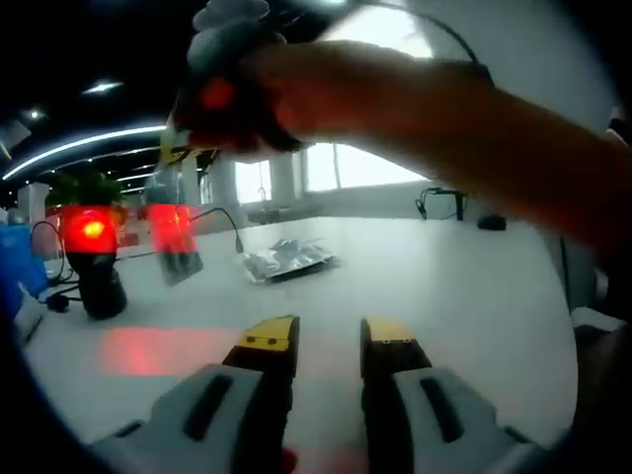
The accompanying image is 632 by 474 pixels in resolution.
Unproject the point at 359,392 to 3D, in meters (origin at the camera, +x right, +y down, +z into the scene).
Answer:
(0.023, 0.100, 0.098)

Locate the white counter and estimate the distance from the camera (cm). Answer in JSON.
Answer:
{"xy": [445, 286], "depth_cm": 21.6}

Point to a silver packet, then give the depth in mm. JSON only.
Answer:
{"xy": [288, 260], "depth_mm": 376}

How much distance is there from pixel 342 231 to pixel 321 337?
57.0 cm

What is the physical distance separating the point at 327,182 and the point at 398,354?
212.0 centimetres

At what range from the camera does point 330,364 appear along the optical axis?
0.13 m

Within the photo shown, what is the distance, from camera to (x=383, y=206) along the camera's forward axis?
63.27 inches

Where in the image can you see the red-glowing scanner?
(91, 256)

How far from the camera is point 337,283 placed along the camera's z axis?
0.927ft

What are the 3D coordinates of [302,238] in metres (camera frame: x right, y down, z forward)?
(-0.067, 0.027, 0.702)

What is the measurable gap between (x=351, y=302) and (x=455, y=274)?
157mm

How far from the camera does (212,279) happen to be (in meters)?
0.35

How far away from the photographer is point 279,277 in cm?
33.0

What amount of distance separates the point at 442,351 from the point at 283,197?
2.70 meters

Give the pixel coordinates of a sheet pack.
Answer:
(175, 233)

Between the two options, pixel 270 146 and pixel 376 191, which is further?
pixel 376 191

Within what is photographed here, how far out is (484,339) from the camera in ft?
0.36

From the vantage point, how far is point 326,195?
83.68 inches

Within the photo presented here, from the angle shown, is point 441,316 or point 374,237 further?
point 374,237

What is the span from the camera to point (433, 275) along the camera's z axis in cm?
25.9

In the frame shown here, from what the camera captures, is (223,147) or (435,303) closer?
(223,147)
